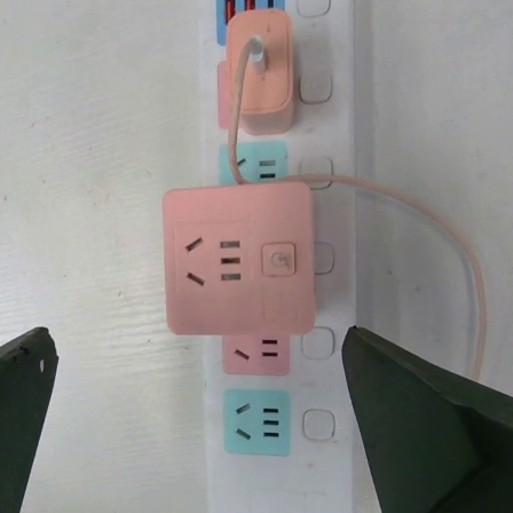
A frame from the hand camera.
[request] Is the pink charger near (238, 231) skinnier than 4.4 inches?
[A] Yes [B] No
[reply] [A] Yes
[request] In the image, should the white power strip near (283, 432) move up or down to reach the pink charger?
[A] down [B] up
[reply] [B] up
